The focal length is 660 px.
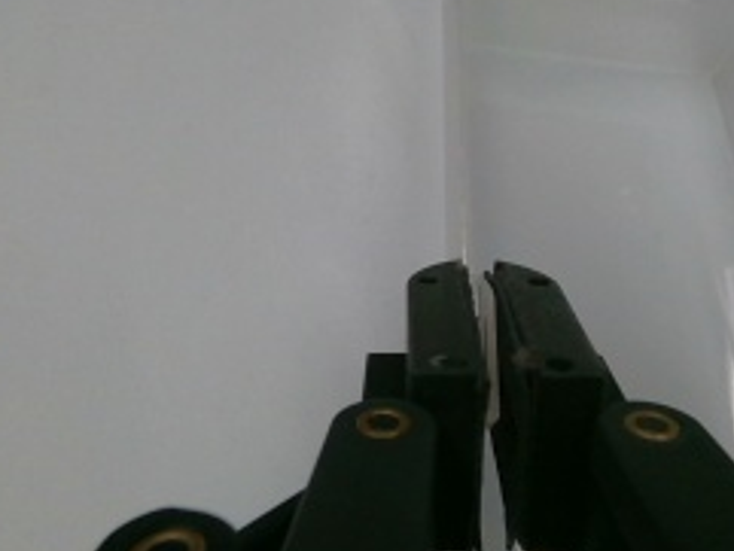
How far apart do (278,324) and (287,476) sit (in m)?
0.03

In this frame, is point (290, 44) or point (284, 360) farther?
point (290, 44)

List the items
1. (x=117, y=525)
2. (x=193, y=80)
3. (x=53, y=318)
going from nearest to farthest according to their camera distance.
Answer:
(x=117, y=525)
(x=53, y=318)
(x=193, y=80)

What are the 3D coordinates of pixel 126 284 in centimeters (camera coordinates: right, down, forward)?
(-5.1, 0.2, 14.6)

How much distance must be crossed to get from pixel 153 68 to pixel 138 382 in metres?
0.09

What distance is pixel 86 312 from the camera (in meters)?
0.14

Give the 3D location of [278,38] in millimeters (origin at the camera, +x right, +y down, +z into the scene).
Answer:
(-23, -64, 178)

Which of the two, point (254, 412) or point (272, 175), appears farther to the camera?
point (272, 175)

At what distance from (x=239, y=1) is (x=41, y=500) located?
13.5 cm

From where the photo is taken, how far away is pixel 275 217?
151 mm

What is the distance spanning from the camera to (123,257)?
0.15m

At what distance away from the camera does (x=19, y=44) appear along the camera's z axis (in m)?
0.18

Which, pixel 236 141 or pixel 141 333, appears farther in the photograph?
pixel 236 141

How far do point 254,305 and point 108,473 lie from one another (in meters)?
0.04

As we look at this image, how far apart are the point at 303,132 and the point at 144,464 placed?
0.271 ft

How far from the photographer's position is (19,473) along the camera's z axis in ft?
0.42

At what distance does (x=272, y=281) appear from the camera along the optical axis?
0.469ft

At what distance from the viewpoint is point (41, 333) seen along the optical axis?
0.465 feet

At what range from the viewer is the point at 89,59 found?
18.0 centimetres

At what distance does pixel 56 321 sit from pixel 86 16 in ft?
0.31

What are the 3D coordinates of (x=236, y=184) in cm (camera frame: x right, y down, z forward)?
(-3.0, -2.1, 15.6)

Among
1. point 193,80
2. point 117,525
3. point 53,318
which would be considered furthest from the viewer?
point 193,80

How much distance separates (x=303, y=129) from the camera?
163 millimetres
